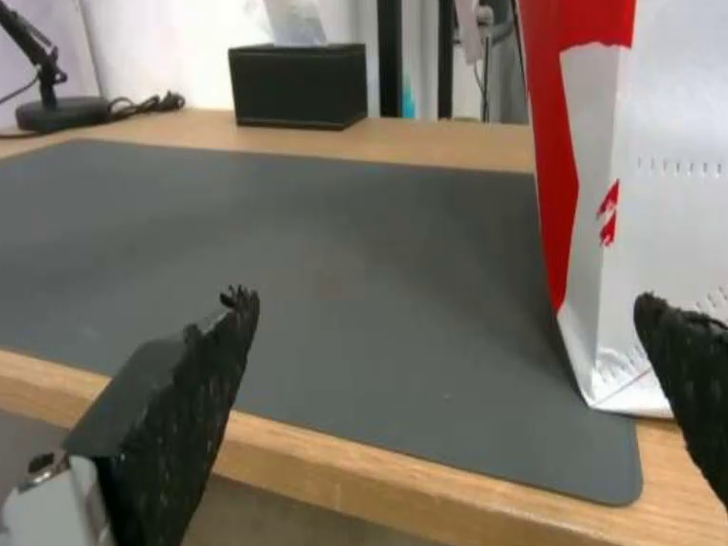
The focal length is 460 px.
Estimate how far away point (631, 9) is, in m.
0.185
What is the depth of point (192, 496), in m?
0.092
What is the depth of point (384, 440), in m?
0.229
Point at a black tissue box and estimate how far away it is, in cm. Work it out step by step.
Position in the image: (311, 87)
Opposite edges: (233, 87), (366, 86)
Size in pixels = sqrt((366 - 233)**2 + (87 - 86)**2) = 133 px
Physical size ~ 22.9 cm
Distance = focal length * physical size / size in pixels = 460 * 22.9 / 133 = 79.2 cm
